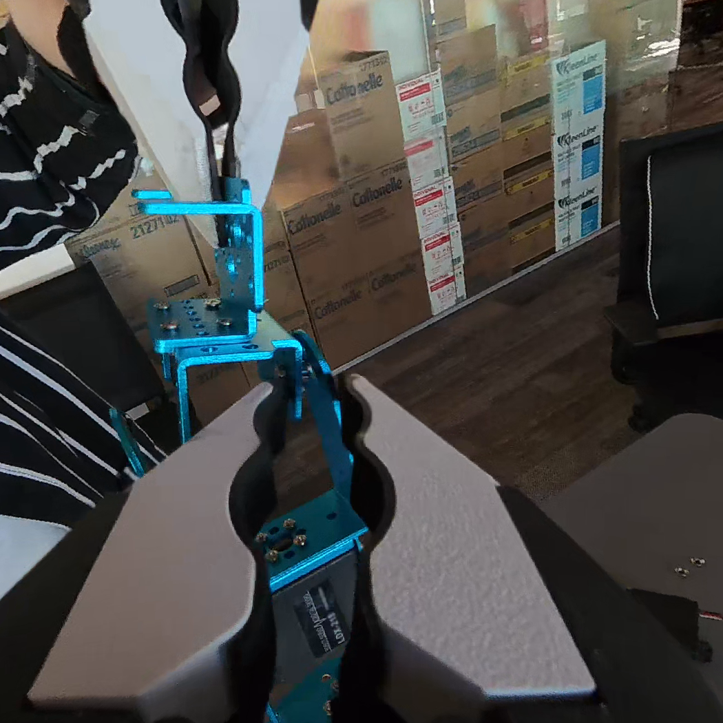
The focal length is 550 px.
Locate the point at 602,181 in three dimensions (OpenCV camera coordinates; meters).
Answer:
(1.414, -1.033, 3.584)

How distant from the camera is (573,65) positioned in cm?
317.3

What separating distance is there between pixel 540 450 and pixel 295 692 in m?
2.048

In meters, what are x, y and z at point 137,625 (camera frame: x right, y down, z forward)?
(-0.029, 0.034, 0.066)

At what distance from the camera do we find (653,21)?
3.386 m

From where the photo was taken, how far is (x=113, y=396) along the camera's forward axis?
200.5 cm

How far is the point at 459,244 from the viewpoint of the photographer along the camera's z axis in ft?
10.283

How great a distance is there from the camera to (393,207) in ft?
9.279

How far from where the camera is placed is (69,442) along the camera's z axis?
0.430 metres

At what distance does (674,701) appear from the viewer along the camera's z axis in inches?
2.42

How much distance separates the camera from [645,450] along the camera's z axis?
0.505 meters

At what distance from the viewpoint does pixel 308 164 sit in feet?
8.282

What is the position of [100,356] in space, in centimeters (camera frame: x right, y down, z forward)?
(-95.8, -0.7, 197.9)
